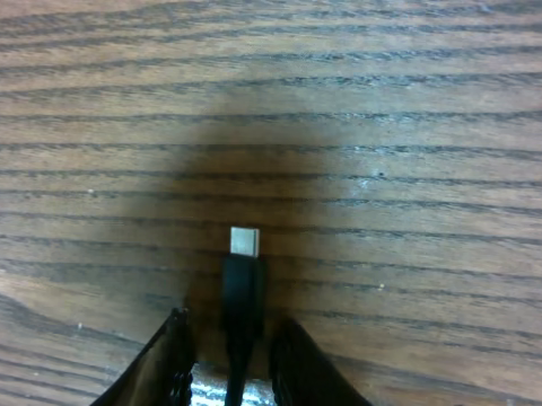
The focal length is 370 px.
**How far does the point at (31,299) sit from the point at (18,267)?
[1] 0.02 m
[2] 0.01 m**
[2]

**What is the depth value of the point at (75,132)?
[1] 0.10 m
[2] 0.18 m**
[1]

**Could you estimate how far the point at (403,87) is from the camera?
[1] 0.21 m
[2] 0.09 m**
[2]

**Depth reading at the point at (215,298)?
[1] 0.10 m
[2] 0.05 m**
[1]

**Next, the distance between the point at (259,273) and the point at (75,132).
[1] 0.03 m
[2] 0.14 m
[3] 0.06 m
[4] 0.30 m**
[3]

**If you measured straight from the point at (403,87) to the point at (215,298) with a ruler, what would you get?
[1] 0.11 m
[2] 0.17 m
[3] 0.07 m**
[3]

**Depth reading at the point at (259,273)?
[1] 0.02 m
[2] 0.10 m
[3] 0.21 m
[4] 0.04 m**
[2]

